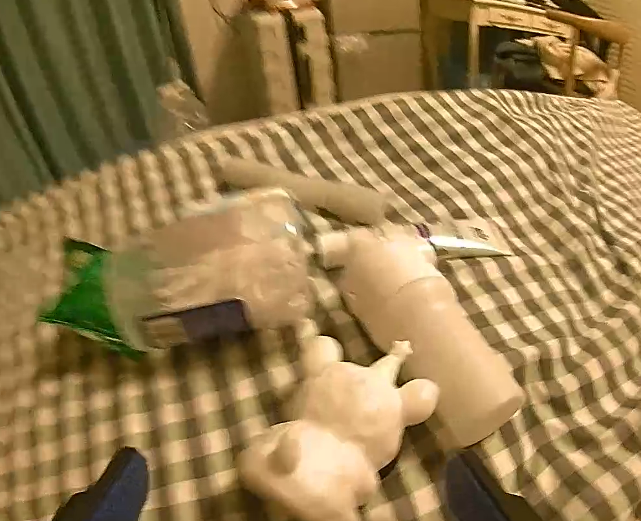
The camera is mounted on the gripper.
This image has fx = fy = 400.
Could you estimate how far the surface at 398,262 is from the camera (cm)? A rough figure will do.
17

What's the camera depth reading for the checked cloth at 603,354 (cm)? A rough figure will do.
17

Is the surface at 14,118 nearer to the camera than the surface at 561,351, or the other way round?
surface at 561,351

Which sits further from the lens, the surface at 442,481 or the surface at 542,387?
surface at 542,387

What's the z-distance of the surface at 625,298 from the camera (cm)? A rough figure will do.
19

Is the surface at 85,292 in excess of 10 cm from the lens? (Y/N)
Y.

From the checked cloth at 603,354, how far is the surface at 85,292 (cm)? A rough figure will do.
27

